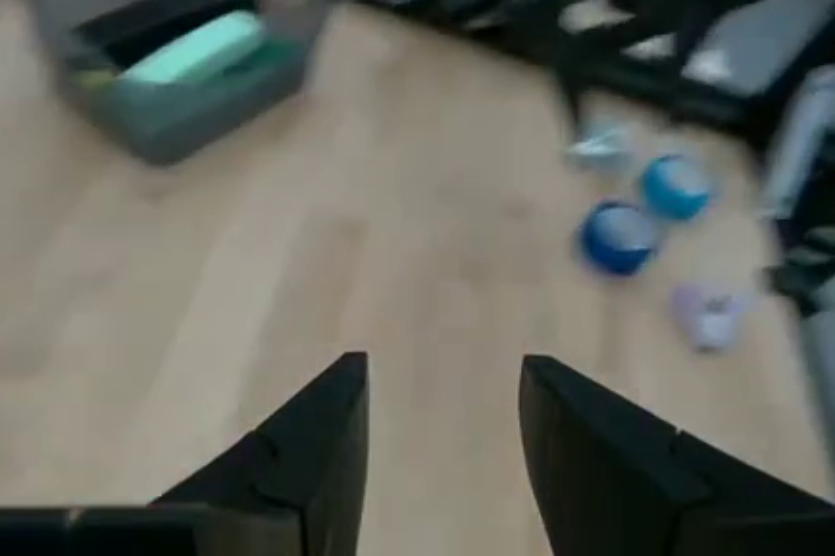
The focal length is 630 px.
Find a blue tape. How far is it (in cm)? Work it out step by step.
Pixel: (674, 179)
Endpoints: (651, 162), (700, 211)
Span in pixels = sqrt((700 - 651)^2 + (211 - 162)^2) = 69 px
Real span ≈ 6.1 cm
Depth = focal length * real span / span in pixels = 630 * 6.1 / 69 = 55.7 cm
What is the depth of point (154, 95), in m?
0.400
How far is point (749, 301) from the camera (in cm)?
52.7
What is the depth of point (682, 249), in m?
0.543
